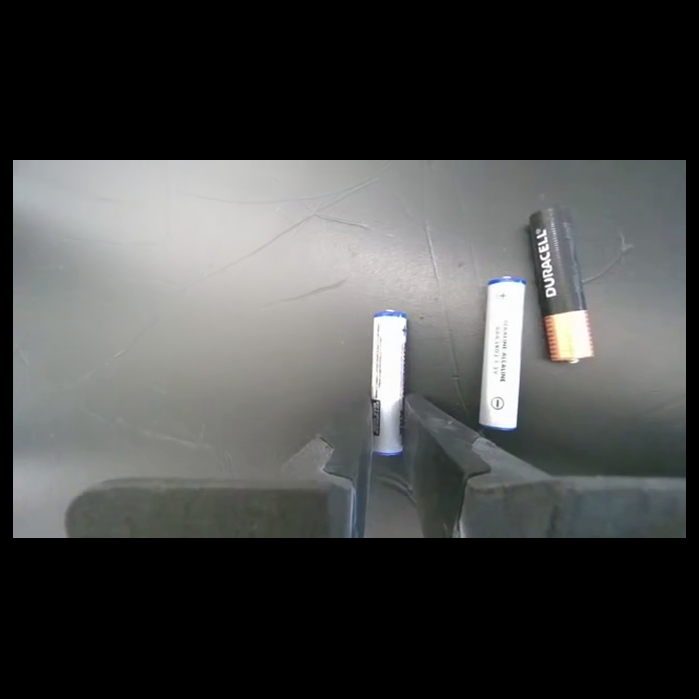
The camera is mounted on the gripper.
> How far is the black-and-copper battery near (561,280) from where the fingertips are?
Around 6.3 cm, I'd say.
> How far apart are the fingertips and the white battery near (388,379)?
Roughly 1.0 cm.
